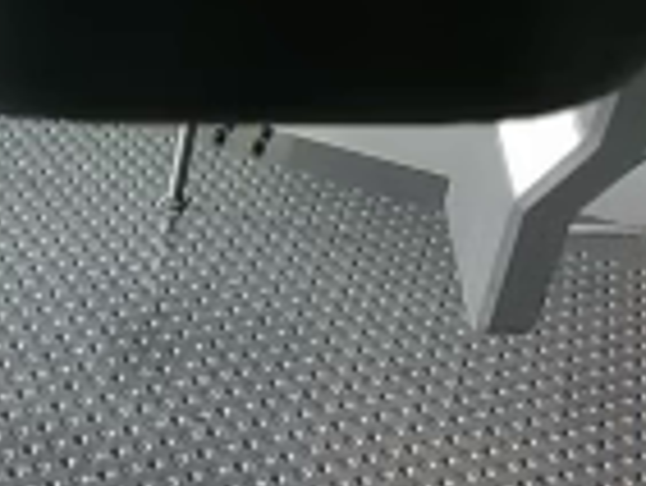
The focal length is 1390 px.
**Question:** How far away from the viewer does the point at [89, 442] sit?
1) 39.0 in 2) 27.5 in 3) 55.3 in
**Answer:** 2)

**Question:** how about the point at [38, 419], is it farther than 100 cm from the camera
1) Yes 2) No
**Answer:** 2)

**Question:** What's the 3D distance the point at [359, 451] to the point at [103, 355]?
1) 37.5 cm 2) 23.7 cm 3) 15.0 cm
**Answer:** 3)

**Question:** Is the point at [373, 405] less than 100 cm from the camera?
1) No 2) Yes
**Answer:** 2)

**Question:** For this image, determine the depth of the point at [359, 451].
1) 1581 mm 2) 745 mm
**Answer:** 2)

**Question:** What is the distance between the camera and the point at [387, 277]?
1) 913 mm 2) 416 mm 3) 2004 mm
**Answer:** 1)

